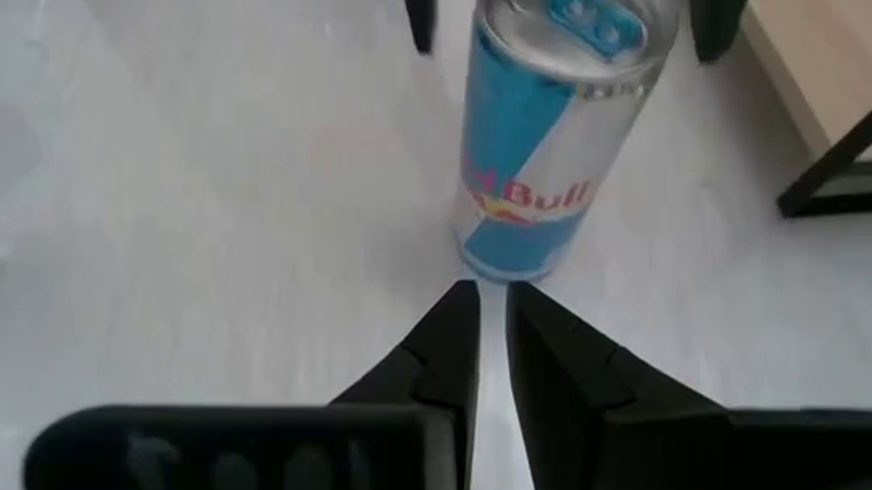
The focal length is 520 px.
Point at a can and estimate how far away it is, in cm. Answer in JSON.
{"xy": [576, 26], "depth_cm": 12.8}
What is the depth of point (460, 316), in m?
0.086
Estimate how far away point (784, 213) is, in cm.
25.6
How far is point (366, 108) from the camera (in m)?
0.290
